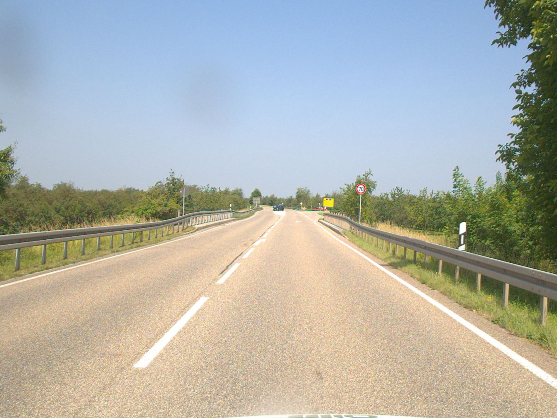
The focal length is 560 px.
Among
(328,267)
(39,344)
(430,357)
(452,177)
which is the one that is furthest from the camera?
(452,177)

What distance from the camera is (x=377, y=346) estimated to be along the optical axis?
249 inches

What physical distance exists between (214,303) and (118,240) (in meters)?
15.6

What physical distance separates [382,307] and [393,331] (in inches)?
66.9

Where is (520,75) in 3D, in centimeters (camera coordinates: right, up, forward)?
(595, 314, 1355)

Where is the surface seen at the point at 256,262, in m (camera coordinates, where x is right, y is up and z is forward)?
(-0.61, -1.43, 15.74)

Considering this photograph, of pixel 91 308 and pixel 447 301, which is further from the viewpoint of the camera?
pixel 447 301

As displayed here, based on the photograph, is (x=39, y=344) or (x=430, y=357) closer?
(x=430, y=357)

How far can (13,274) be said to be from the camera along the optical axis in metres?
12.0

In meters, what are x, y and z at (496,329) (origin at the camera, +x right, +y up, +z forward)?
(2.83, -1.49, 7.20)

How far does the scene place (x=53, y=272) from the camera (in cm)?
1267

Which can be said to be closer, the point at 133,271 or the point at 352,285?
the point at 352,285

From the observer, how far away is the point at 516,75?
13.5m

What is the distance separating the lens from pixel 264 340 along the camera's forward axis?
21.4 ft

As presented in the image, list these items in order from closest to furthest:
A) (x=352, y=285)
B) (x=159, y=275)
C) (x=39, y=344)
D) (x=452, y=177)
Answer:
(x=39, y=344)
(x=352, y=285)
(x=159, y=275)
(x=452, y=177)

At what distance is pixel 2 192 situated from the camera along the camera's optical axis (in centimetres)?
1675

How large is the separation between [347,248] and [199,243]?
254 inches

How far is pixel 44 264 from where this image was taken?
49.6ft

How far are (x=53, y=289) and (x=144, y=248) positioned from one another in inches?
398

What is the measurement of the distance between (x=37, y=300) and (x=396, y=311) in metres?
5.53

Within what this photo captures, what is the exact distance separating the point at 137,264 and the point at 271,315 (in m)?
7.50

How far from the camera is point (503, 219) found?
19.9 meters

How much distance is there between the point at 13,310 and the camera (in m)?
8.10
